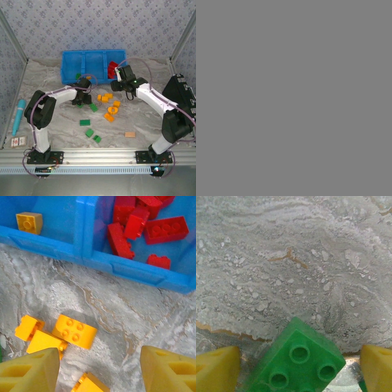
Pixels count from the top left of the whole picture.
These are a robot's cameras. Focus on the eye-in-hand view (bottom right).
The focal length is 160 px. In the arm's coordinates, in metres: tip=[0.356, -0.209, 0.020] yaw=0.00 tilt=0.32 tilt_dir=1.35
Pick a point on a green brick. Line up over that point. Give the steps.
Green brick: at (297, 363)
Going straight down, the gripper lands at: (299, 354)
Offset right in the image: about -0.002 m
Offset up in the image: about 0.008 m, after correcting for the viewing angle (in raw pixels, the point is below the landing spot)
Image right, in the arm's axes = (cos(yaw), sin(yaw)) = (cos(0.00), sin(0.00)) = (1.000, 0.000)
Image up, in the arm's axes = (-sin(yaw), cos(yaw)) = (0.000, 1.000)
Move = offset right * image right + offset up * image up = -0.002 * (1.000, 0.000) + 0.008 * (0.000, 1.000) = (-0.002, 0.008) m
Goal = tip + move = (0.356, -0.209) + (-0.002, 0.008) = (0.354, -0.201) m
Distance to move = sqrt((-0.002)^2 + 0.008^2) = 0.008 m
Lined up to begin with (within 0.02 m)? 0.008 < 0.02, so yes
